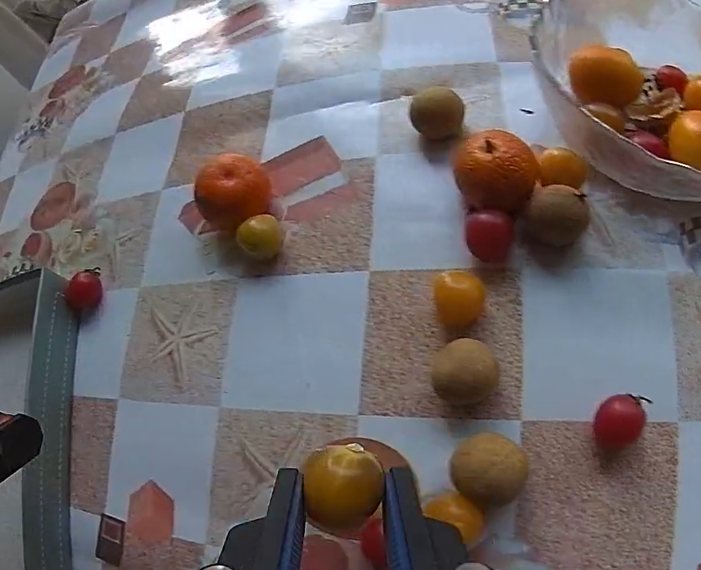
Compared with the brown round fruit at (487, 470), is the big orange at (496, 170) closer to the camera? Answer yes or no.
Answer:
no
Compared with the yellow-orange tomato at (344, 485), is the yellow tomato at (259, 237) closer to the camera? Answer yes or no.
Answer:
no
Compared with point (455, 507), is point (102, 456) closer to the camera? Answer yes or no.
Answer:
no
